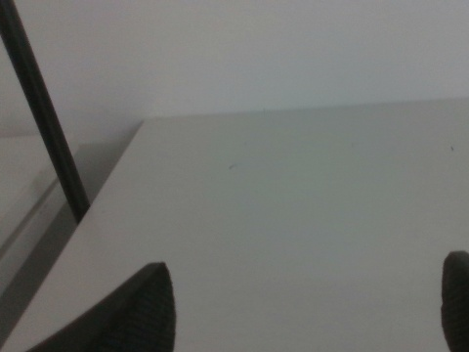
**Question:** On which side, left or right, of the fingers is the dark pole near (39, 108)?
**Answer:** left

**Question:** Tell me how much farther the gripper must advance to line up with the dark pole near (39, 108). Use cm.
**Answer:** 30.5

